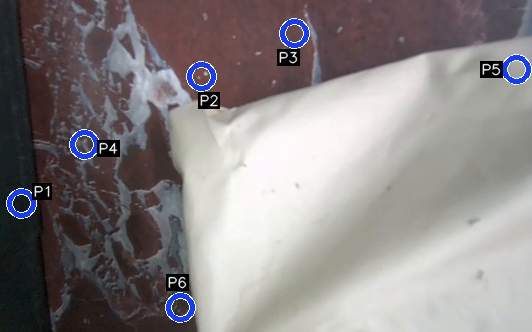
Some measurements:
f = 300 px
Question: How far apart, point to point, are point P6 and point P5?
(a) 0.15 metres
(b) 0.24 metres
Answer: a

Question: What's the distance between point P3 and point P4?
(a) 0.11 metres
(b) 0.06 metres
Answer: a

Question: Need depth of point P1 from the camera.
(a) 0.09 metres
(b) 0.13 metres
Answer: b

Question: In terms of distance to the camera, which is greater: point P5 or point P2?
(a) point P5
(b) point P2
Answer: b

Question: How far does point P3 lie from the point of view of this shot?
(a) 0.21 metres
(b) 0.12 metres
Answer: b

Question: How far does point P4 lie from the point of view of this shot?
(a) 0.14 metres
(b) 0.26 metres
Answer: a

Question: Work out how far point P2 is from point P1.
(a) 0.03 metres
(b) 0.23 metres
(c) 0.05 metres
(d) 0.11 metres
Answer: d

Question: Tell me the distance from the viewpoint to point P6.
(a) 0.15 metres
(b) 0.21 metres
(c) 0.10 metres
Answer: a

